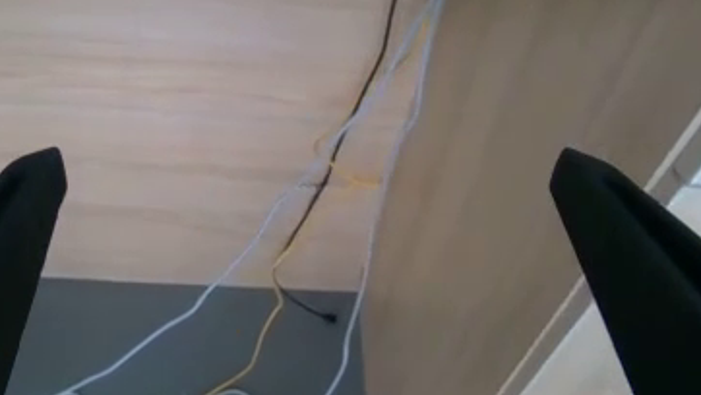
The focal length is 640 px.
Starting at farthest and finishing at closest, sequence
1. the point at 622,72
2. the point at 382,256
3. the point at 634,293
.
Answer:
the point at 382,256 > the point at 622,72 > the point at 634,293

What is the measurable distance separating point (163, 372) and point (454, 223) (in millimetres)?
601

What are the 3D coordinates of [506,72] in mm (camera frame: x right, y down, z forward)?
(143, -115, 638)

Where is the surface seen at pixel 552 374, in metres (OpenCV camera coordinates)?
(0.156, 0.140, 0.544)

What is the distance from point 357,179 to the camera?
1030 millimetres

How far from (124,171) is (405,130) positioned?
43.2 centimetres

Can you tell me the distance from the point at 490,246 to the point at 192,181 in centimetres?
53.3

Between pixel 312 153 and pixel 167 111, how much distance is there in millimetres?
223

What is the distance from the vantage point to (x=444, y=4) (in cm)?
80.8

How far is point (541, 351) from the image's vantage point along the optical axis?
21.36 inches

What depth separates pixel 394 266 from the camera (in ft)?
3.221

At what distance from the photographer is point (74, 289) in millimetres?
1158

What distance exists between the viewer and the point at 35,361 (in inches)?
41.78

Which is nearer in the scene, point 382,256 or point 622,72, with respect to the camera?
point 622,72

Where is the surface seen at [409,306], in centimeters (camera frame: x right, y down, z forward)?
(7.7, 14.9, 90.4)

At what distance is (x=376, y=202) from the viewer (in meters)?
1.068

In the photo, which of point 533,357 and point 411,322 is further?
point 411,322

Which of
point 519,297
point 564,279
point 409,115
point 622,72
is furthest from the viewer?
point 409,115

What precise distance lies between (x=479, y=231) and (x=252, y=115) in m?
0.397

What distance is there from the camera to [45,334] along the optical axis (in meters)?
1.095

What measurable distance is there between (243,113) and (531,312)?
519mm

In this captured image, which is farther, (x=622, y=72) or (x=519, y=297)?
(x=519, y=297)

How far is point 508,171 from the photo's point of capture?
2.054ft
